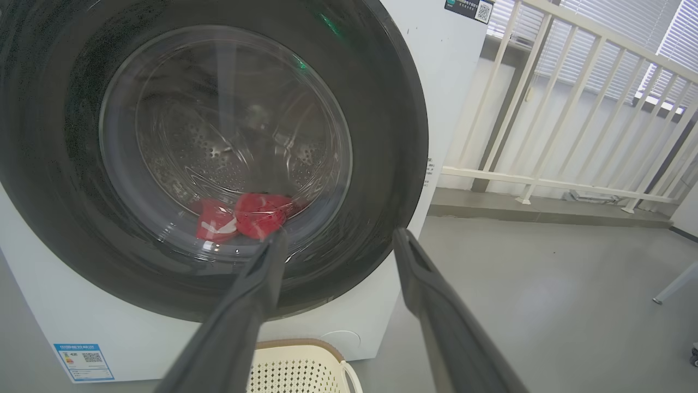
What depth does the camera see point 87,186 at? A rough figure will do. 30cm.
What's the z-distance of the door located at 382,136 from the camera? A rough figure will do. 33cm.
Am I right that point 534,83 is closer to the camera than point 435,107, or not? Reply YES or NO. NO.
depth of point 378,292 relative to point 171,197, how much more
A rough figure will do. 8cm.
Distance between the door located at 382,136 and point 404,100 please
A rough figure will do. 5cm.
Okay, point 298,212 versus point 404,100: which one's closer to the camera? Point 404,100.
What's the 3D distance point 534,83 to point 378,292? A rough figure will do. 165cm.
